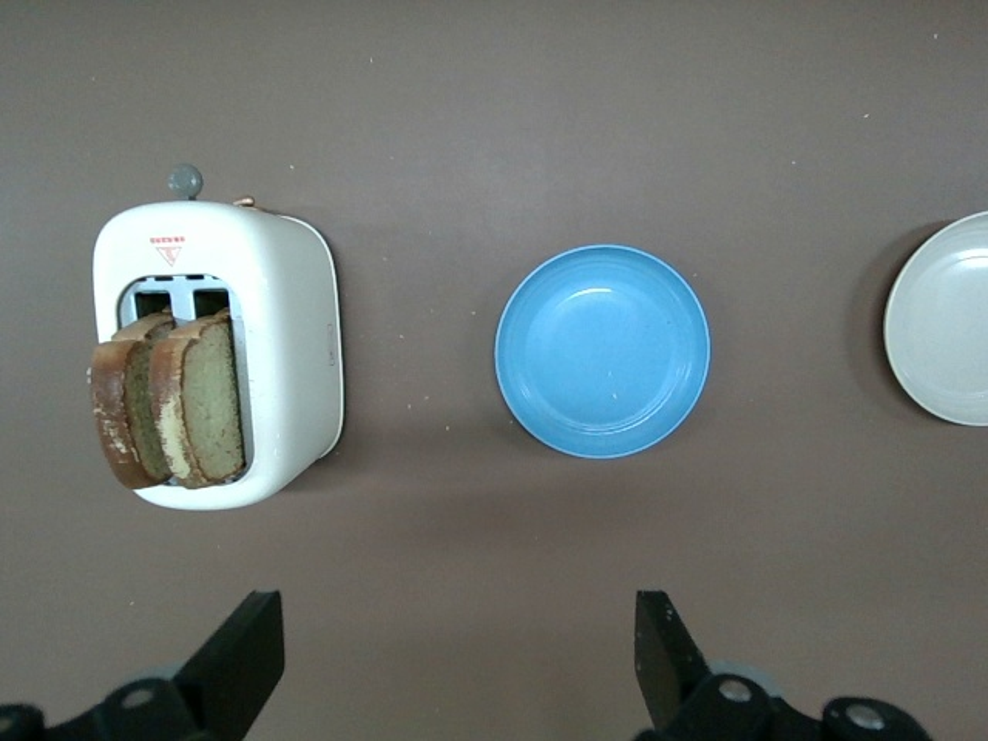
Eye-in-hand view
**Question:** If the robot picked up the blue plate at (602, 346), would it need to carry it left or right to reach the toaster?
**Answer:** left

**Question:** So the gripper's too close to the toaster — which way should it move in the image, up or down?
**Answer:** down

